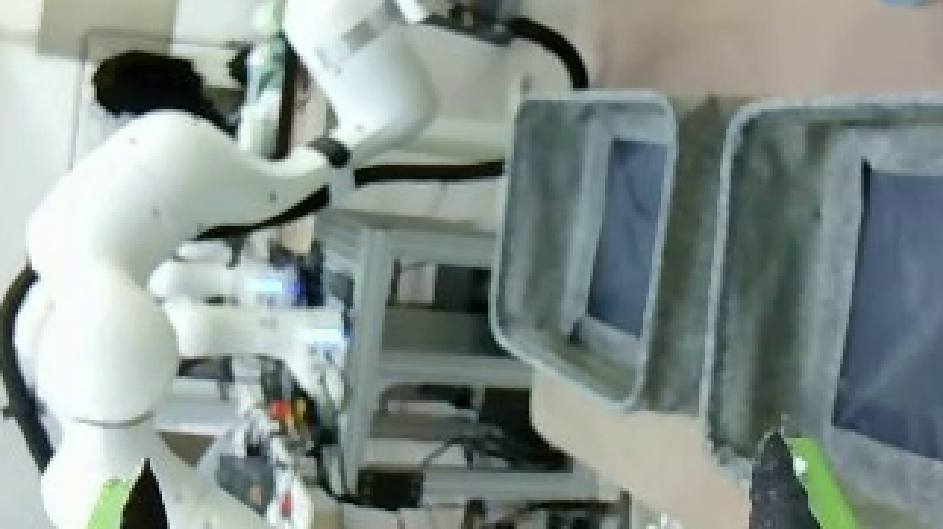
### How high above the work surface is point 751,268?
0.060 m

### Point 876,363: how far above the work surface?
0.000 m

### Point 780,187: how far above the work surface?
0.047 m

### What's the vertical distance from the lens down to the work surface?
0.443 m

